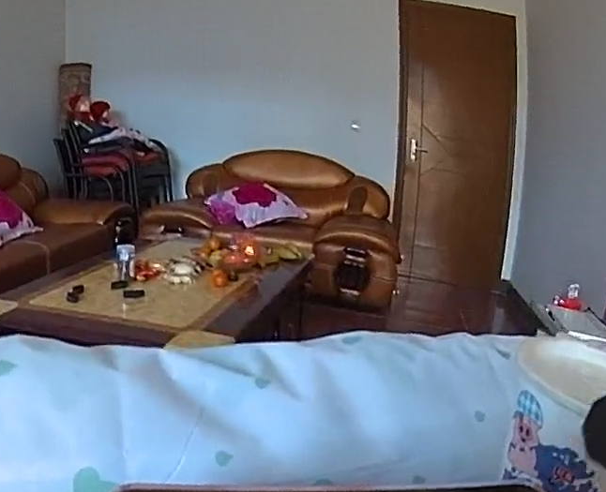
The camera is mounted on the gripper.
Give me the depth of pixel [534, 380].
0.25 m.

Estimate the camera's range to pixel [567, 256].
3.22 m.

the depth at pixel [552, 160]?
3.57 m.

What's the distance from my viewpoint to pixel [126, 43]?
4.28 m.

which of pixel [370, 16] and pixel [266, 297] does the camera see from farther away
Pixel [370, 16].

